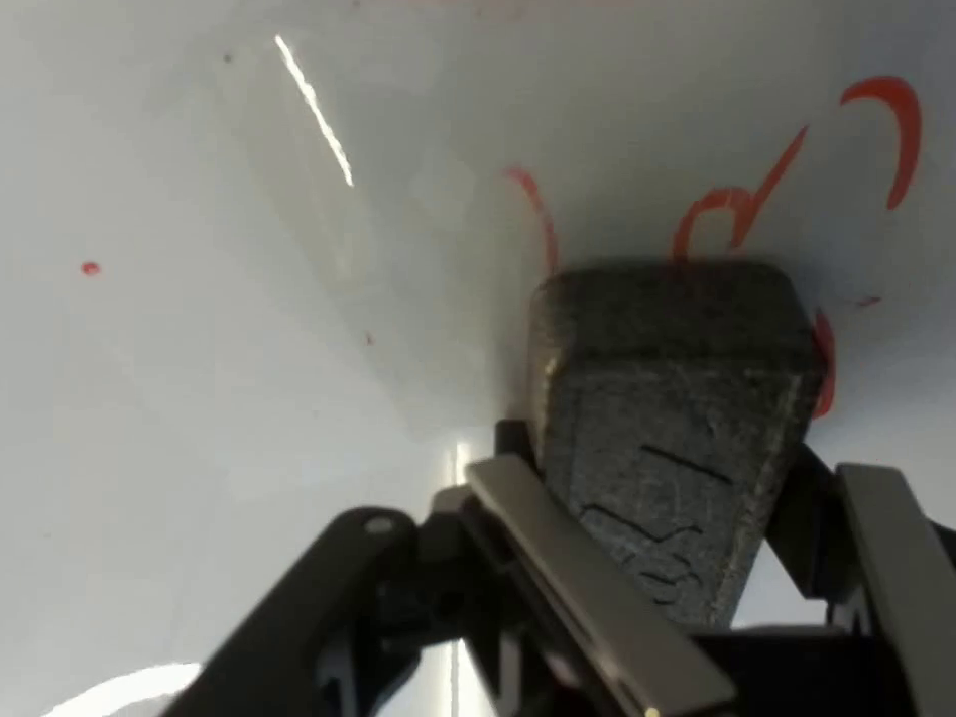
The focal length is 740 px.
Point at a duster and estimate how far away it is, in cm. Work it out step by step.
Position in the image: (677, 414)
Edges: (532, 443), (802, 443)
Apparent span = 802 − 532 = 270 px
True span ≈ 4.8 cm
Distance = focal length × true span ÷ apparent span = 740 × 4.8 ÷ 270 = 13.2 cm
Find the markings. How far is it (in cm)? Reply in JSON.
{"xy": [904, 133], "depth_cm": 13.4}
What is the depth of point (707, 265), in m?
0.15
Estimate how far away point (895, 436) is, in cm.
18.2
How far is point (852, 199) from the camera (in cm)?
14.2
